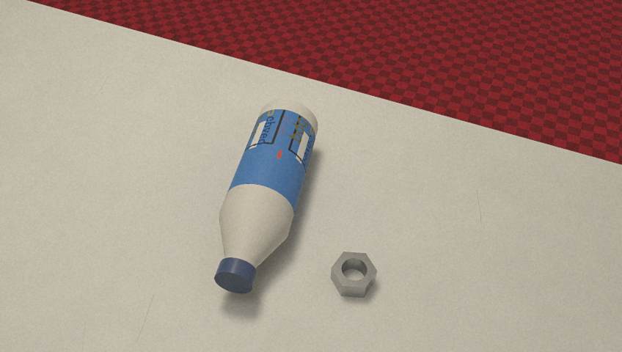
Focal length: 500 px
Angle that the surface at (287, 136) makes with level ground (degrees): 20
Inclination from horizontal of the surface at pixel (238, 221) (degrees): 29
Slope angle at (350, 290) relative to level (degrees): 90
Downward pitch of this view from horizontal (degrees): 48
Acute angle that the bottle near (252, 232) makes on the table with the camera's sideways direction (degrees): 79
